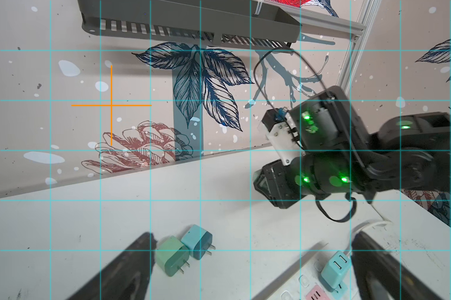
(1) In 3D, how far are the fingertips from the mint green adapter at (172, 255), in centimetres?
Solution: 31.9 cm.
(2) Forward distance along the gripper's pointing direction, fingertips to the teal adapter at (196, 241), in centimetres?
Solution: 18.0 cm.
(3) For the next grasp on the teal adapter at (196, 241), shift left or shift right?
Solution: Left.
